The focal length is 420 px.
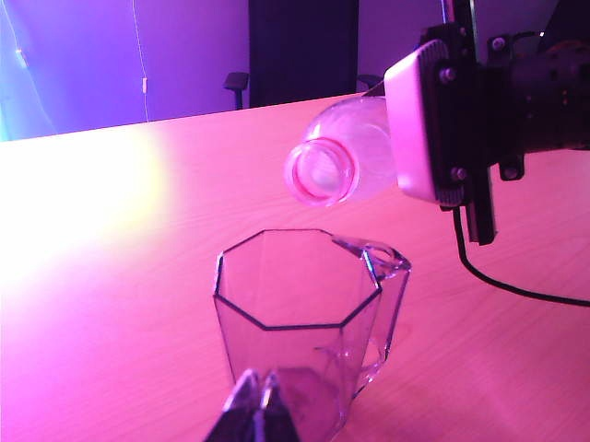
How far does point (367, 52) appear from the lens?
2161mm

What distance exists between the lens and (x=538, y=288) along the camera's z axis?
0.36 m

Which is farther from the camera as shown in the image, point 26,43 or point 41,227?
point 26,43

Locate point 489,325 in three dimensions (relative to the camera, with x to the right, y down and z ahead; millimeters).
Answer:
(141, 79, 320)

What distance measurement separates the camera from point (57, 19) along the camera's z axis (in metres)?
1.50

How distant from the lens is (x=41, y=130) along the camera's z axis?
1642 millimetres

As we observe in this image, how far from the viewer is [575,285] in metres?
0.36

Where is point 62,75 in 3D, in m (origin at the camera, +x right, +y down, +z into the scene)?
(-0.909, -0.556, 1.587)

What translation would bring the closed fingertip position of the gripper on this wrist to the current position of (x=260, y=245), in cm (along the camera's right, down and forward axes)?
(-1.4, -2.5, 13.3)

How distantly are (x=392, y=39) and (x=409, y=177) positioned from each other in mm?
2230

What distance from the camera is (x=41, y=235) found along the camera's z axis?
40.7 cm

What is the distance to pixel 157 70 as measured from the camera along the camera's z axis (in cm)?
173.7

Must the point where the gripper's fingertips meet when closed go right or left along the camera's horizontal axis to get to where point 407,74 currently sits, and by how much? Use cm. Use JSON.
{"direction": "right", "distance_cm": 6.0}

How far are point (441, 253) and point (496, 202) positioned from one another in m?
0.15

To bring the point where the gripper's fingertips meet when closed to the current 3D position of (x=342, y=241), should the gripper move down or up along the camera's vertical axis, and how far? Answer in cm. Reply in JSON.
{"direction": "up", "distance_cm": 2.7}

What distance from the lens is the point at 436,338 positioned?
307mm

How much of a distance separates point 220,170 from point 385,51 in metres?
1.94

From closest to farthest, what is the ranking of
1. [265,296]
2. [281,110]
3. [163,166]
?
1. [265,296]
2. [163,166]
3. [281,110]

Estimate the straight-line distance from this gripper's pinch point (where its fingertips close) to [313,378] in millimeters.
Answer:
105

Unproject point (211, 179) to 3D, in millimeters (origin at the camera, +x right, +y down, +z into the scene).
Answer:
(-115, -54, 528)

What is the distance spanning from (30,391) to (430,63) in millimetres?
297

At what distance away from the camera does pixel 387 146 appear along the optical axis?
220 millimetres

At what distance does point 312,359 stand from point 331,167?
3.51 inches

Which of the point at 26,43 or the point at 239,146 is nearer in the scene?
the point at 239,146

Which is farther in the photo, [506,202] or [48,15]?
[48,15]

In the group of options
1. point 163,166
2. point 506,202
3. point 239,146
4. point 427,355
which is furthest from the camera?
point 239,146

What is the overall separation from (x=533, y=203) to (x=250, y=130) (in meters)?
0.43
